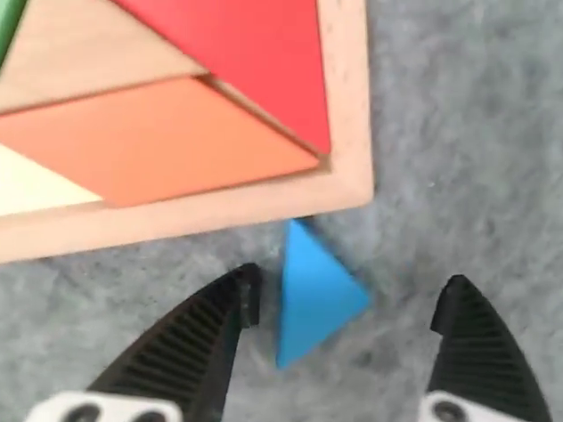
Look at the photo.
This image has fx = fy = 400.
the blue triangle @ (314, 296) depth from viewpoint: 10.8 cm.
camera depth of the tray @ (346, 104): 9.0 cm.
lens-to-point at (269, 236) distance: 11.1 cm.
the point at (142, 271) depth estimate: 11.3 cm.
